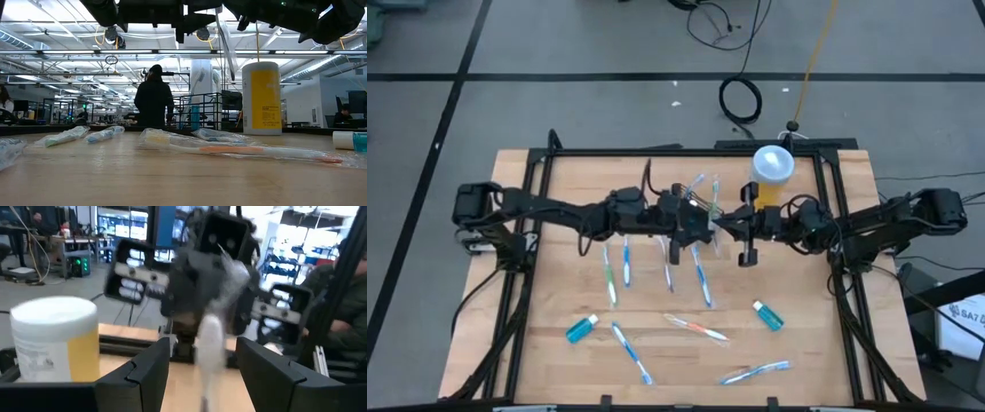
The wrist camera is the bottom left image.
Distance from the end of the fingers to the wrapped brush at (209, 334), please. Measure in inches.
~0.7 inches

